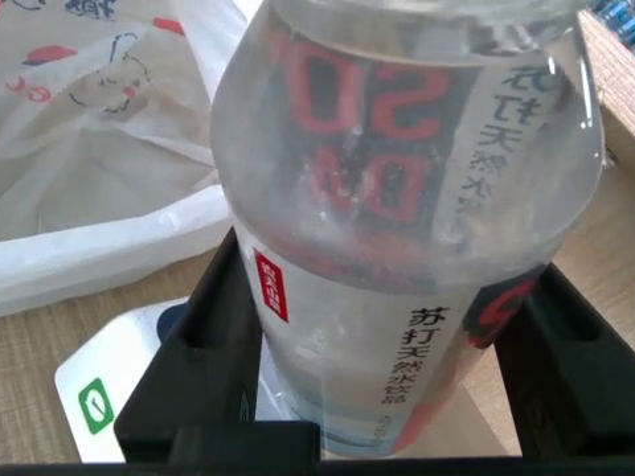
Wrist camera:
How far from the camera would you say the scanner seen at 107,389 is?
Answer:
Somewhere near 166 mm.
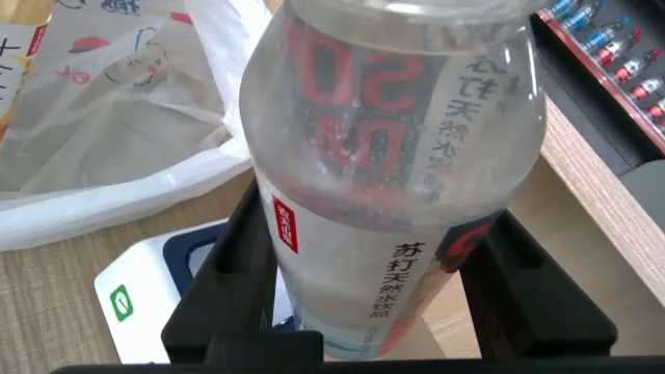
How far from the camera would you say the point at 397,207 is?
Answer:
Somewhere near 61 mm.
